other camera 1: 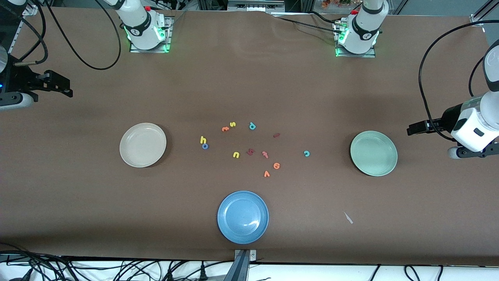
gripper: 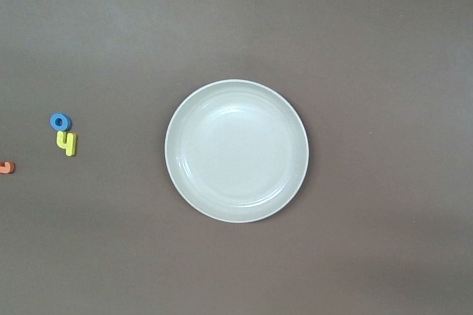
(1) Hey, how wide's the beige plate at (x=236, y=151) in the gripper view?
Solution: That'd be about 7.9 in.
